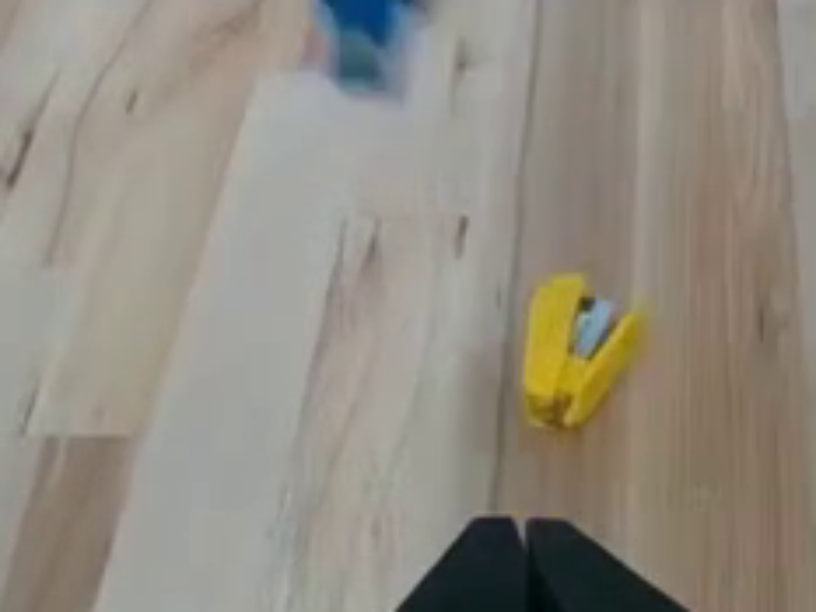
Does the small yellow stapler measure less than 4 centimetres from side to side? Yes
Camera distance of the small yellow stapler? 29.0 centimetres
